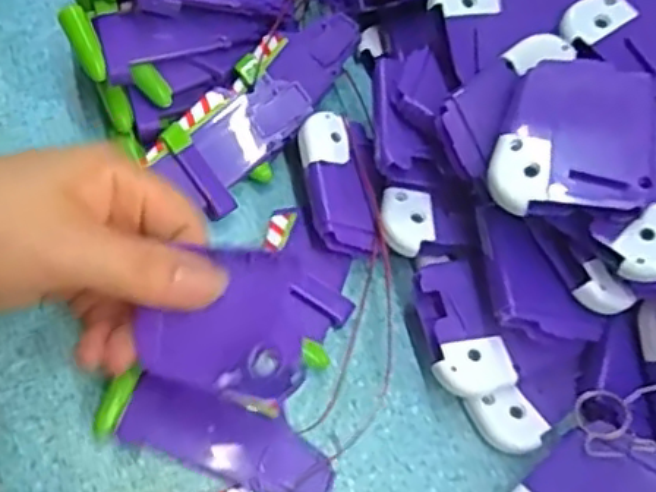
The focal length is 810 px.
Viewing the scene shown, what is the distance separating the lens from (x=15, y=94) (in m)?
0.367

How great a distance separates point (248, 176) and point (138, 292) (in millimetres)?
96

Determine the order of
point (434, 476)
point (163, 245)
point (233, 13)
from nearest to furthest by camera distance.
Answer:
point (163, 245), point (434, 476), point (233, 13)

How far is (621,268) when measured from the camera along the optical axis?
293 mm

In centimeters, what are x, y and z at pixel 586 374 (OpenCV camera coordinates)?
(9.6, 4.8, 32.3)

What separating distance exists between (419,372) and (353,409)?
3.2 cm

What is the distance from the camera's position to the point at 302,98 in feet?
1.158

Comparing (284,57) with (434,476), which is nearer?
(434,476)

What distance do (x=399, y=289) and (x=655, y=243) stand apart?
10.2 centimetres

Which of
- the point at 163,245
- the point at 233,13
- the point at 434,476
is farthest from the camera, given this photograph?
the point at 233,13

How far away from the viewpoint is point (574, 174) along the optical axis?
292 millimetres

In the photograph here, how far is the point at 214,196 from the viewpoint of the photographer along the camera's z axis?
13.61 inches

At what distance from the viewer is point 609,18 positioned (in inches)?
13.07

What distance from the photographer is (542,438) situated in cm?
32.2

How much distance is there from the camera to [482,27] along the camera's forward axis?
33.2cm

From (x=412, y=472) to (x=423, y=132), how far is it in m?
0.132

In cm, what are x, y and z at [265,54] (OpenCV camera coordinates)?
(-2.8, -8.6, 36.1)

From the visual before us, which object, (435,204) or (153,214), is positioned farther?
(435,204)

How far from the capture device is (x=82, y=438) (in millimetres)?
299

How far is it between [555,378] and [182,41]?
0.208 m

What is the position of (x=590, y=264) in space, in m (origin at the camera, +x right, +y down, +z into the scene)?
(0.094, 0.006, 0.310)

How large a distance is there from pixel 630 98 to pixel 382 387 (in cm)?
14.1

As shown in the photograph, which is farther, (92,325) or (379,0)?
(379,0)
